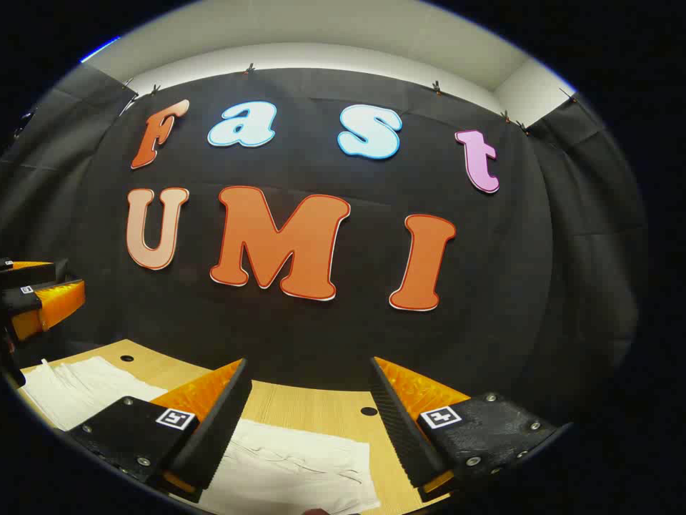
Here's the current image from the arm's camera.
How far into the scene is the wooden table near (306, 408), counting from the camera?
about 0.512 metres
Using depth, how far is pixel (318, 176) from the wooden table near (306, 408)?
about 0.723 metres
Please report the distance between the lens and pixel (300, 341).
about 0.587 metres
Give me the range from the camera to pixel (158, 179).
about 0.500 metres
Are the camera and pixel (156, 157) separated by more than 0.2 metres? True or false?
true
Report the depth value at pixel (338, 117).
about 0.561 metres
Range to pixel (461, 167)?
about 0.607 metres
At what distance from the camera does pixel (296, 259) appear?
about 0.558 metres
